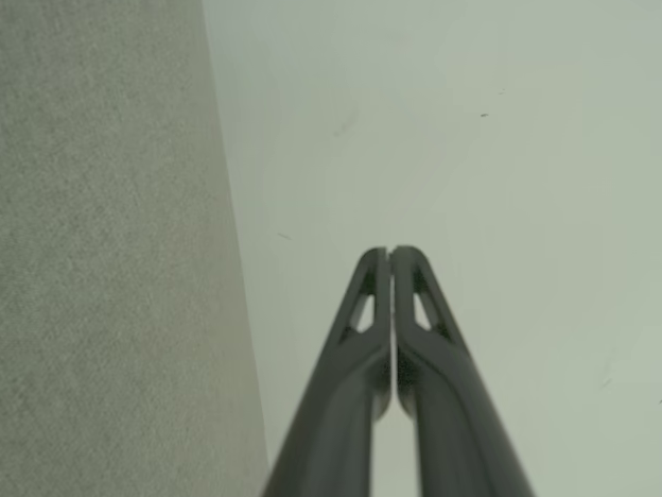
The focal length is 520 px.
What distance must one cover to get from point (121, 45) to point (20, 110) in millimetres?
69

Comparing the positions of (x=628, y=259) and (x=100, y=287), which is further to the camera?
(x=628, y=259)

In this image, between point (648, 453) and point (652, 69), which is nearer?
point (652, 69)

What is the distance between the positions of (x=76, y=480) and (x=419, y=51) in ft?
1.550

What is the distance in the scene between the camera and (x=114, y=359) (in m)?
0.237

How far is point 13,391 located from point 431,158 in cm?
50.1

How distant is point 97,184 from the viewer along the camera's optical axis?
211 millimetres

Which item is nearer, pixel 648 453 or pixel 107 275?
pixel 107 275

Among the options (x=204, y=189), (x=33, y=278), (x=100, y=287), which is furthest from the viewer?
(x=204, y=189)

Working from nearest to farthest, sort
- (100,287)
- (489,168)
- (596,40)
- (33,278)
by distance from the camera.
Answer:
1. (33,278)
2. (100,287)
3. (596,40)
4. (489,168)

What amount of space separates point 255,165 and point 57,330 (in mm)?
458

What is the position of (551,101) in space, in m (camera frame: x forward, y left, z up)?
(0.540, -0.241, 0.161)

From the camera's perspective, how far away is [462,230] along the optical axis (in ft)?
2.143

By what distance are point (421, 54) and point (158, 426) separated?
16.79 inches

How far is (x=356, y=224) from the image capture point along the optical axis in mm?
674

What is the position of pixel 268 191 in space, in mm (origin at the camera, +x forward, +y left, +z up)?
(657, 79, 73)

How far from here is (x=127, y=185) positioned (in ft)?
0.772

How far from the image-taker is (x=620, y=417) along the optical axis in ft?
2.427

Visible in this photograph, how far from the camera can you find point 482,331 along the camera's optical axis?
734 mm

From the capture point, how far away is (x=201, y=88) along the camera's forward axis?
320 mm

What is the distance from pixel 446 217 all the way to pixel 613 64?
0.852 feet

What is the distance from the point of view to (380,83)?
555 millimetres

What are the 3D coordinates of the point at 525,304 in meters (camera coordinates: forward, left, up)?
(0.699, -0.262, -0.076)
